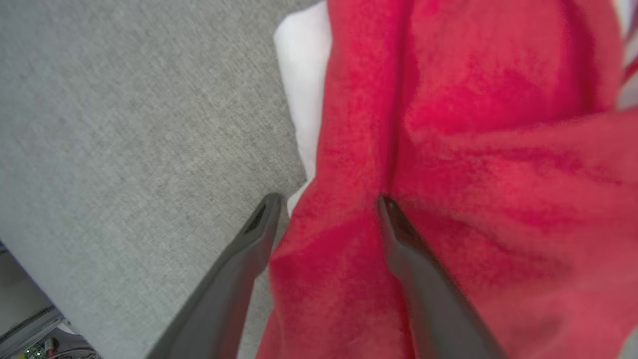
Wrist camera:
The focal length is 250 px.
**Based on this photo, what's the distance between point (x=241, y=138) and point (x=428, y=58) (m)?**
0.074 m

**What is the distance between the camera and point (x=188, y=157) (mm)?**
100 mm

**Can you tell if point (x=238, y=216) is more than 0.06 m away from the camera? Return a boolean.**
true

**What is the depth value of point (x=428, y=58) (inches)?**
3.3 in

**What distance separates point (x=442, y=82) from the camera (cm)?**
8.5 cm

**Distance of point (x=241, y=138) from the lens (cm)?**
9.7 cm

